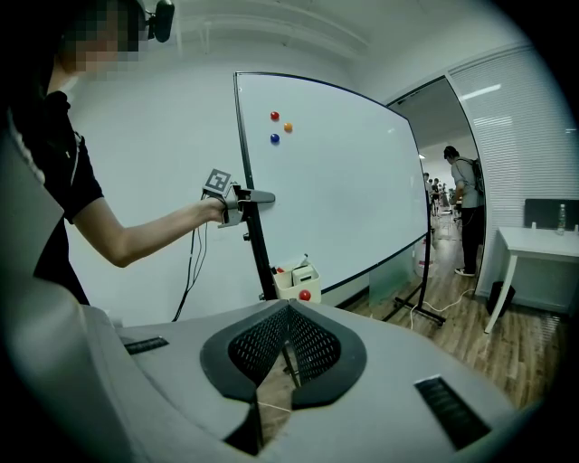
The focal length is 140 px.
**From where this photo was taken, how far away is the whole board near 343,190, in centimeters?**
Looks like 44.6 cm.

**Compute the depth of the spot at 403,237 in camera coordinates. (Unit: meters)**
It's 0.594 m away.

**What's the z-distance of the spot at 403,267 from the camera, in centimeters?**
143.8 cm from the camera.

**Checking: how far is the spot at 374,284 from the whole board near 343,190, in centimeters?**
That's roughly 134.7 cm.

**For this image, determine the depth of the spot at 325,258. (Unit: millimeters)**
About 439 mm from the camera.

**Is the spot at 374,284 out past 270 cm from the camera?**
No

